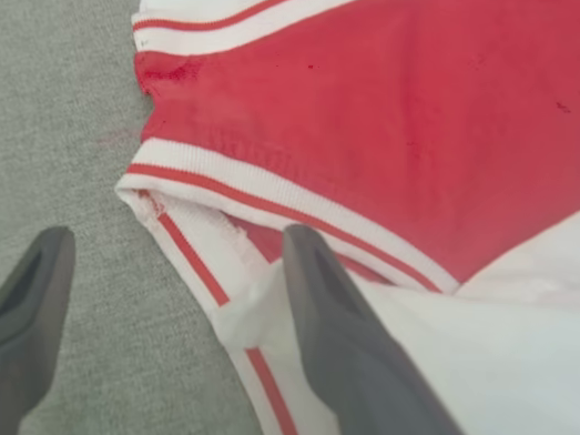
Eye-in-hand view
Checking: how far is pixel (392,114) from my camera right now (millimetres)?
Approx. 192 millimetres.
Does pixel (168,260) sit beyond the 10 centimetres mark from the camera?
Yes.
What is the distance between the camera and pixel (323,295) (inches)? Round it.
Approx. 3 inches.
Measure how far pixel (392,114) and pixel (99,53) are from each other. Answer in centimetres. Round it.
Approx. 12 centimetres.
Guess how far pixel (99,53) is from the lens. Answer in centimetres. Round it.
Approx. 21 centimetres.
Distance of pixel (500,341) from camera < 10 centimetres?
No.
